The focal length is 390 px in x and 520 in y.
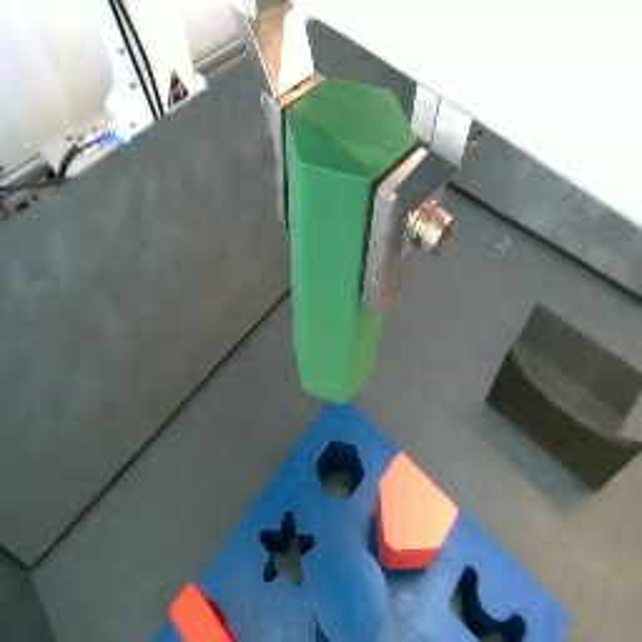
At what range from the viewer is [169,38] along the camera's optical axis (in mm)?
529

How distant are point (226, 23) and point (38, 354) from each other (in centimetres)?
81.9

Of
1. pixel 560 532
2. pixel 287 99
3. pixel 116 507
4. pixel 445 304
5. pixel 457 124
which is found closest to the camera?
pixel 457 124

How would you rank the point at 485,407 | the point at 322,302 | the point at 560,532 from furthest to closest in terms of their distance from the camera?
the point at 485,407, the point at 560,532, the point at 322,302

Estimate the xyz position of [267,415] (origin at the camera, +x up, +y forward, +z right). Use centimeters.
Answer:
(-7.6, 43.7, -5.1)

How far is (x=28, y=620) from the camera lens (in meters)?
0.33

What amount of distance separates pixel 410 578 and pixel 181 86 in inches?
21.23

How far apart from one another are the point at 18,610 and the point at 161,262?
265mm

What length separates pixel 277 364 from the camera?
1.533 ft

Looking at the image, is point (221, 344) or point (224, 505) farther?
point (221, 344)

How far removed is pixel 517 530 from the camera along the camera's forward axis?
36.9 centimetres

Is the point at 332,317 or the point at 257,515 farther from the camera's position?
the point at 257,515

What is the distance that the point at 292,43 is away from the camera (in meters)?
0.13

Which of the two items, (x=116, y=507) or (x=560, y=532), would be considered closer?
(x=560, y=532)

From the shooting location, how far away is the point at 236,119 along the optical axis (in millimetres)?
477

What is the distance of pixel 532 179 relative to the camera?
548 mm

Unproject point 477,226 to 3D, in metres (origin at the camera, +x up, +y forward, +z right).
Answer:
(0.106, 0.569, 0.239)

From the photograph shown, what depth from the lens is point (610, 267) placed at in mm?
500

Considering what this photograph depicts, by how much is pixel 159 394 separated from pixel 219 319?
9.2 centimetres

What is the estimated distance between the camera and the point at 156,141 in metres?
0.43

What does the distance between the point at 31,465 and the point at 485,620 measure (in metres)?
0.41

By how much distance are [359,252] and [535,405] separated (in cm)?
33.6

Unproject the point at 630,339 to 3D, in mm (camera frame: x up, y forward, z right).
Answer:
(-14, 467, 381)
